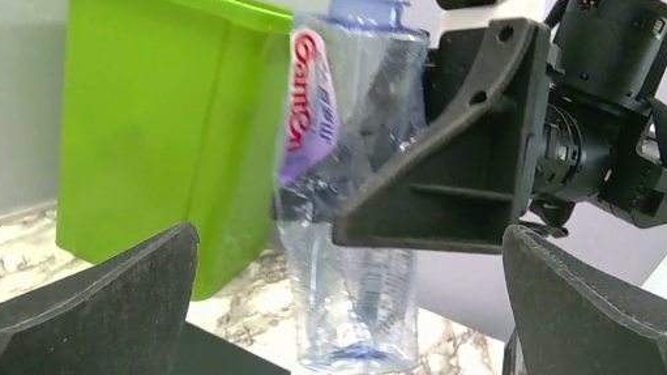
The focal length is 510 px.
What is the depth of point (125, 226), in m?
0.64
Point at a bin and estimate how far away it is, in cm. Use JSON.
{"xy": [175, 80], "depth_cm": 57.2}
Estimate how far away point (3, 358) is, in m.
0.07
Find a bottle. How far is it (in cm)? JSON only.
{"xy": [355, 99], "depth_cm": 20.1}
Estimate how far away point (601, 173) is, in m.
0.30
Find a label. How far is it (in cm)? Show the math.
Position in the image: (311, 99)
Edge pixels: (308, 167), (319, 34)
Size in pixels = sqrt((319 - 308)**2 + (167 - 34)**2) = 133 px
Real size ~ 5.2 cm
Depth = focal length * real size / size in pixels = 510 * 5.2 / 133 = 19.9 cm
